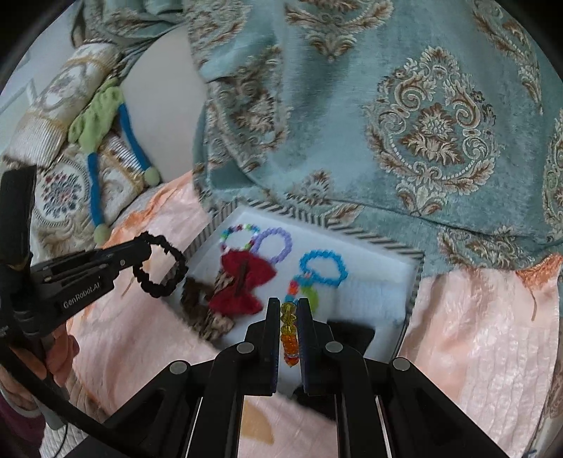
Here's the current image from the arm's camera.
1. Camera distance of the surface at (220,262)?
31.5cm.
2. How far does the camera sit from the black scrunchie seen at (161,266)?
37.6cm.
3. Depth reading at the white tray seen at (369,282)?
23.3cm.
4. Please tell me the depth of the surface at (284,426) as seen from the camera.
18.1cm.
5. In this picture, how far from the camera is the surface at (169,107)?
44.8cm.
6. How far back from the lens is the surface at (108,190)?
54.5cm.
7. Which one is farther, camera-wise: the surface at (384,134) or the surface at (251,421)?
The surface at (384,134).
